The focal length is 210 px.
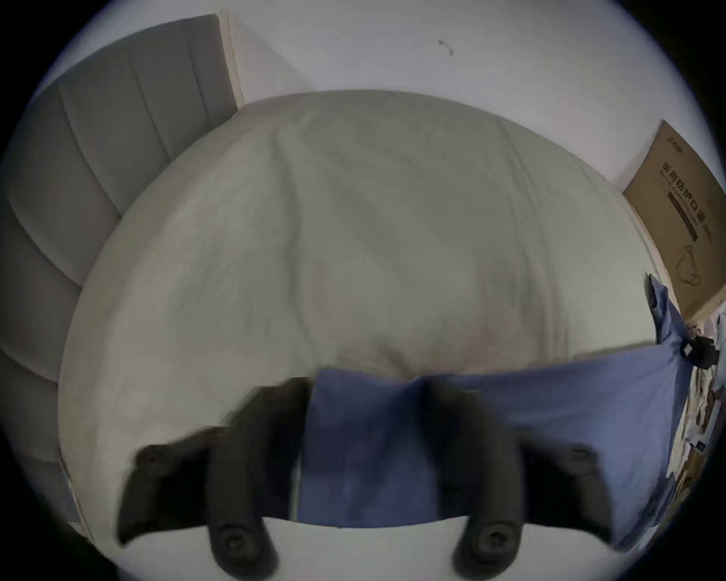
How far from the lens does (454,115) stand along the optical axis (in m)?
0.314

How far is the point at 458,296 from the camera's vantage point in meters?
0.125

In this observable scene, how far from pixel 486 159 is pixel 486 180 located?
6.3 centimetres

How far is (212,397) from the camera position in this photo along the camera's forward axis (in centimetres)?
9.4

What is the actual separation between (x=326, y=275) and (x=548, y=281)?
0.564ft

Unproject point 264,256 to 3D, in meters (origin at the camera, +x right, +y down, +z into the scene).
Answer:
(-0.069, -0.024, 0.138)

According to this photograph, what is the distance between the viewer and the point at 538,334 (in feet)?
0.369

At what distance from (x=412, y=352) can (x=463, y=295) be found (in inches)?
1.94

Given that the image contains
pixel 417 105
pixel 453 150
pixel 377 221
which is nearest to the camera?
pixel 377 221

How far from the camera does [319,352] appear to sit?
0.109 meters

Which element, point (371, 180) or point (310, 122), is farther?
point (310, 122)

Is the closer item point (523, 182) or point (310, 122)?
point (523, 182)

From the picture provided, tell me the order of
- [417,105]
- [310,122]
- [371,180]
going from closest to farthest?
[371,180] → [310,122] → [417,105]

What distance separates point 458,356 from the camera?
4.28 inches

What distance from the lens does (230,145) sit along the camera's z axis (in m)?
0.246

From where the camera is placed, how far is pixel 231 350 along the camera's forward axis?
108mm

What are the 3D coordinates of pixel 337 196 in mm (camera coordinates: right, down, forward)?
(-21, -79, 166)

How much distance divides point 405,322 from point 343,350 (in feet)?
0.123

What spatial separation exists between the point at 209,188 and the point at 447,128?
35.2 centimetres

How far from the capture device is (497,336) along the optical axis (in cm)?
11.3

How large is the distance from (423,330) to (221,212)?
19.7cm

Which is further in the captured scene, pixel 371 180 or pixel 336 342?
pixel 371 180

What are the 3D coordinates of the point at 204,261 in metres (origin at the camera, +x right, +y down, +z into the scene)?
(-0.123, -0.023, 0.137)
